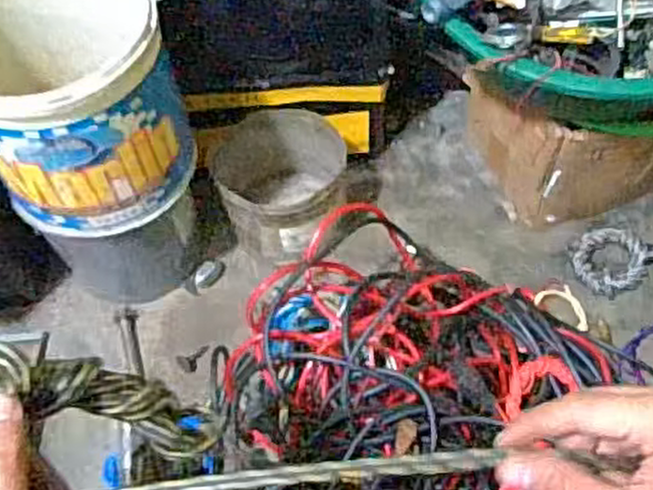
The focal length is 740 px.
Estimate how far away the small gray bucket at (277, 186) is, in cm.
86.3
